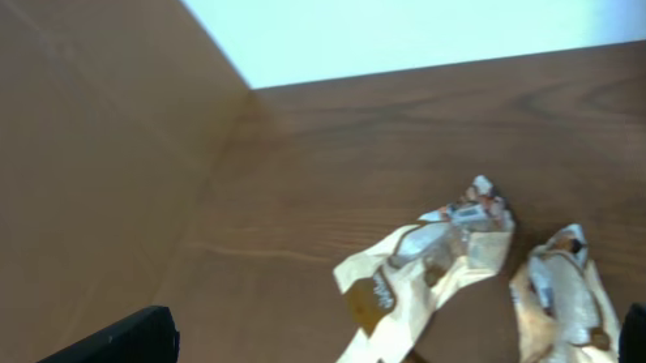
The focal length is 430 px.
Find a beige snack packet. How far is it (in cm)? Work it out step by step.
Location: (441, 253)
Opposite edges: (357, 321), (513, 223)
Apparent span = √((513 − 357)² + (321 − 223)²) = 184 px
True span ≈ 20.7 cm
Depth = focal length × true span ÷ apparent span = 430 × 20.7 ÷ 184 = 48.4 cm
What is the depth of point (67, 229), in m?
0.539
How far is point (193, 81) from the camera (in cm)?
73.3
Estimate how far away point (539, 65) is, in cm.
62.9
